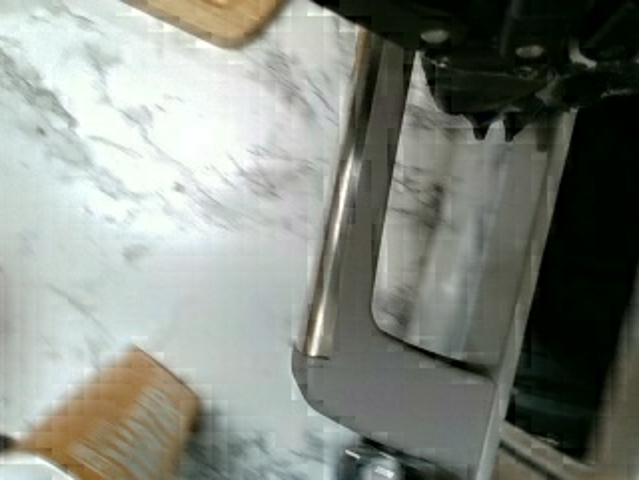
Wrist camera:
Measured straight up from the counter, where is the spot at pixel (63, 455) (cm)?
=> 15.2 cm
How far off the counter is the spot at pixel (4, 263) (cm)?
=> 0.0 cm
